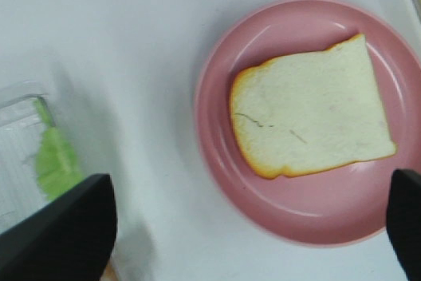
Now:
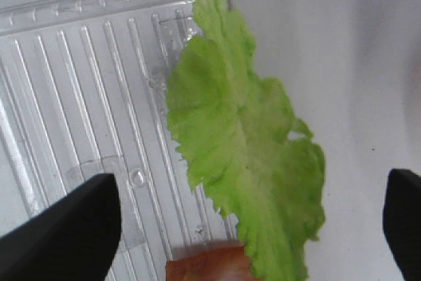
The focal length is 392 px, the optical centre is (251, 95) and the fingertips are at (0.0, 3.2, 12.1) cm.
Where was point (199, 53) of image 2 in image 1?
[50, 139]
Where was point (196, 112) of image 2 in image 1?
[52, 174]
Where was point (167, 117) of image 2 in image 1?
[39, 180]
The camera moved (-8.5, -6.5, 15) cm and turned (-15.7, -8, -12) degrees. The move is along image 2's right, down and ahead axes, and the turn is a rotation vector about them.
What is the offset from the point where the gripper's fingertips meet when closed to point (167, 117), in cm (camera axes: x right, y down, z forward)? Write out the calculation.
Match in image 1: (39, 180)
Lens distortion: small
Corrected for the turn = (39, 180) rotated by (15.7, 8, 12) degrees = (105, 33)
Shift in y = 33 − 117 = -84 px
Pixels from centre = 33 − 95 = -62 px
Depth = (focal length × move down − pixels from centre × move ahead) / shift = (392 × (-6.5) − (-62) × 15) / (-84) = (-2548 − (-930)) / (-84) = -1618 / (-84) = 19.3 cm
Right of the camera = (x − centre x) × depth / focal length = (167 − 251) × 19.3 / 392 = -4.1 cm
Down from the camera = (y − centre y) × depth / focal length = (117 − 95) × 19.3 / 392 = 1.1 cm
From the fingertips = (right, down, depth) − fingertips = (-4.1, 1.1, 19.3) − (0.0, 3.2, 12.1) = (-4.1, -2.1, 7.2) cm
Between the fingers? no
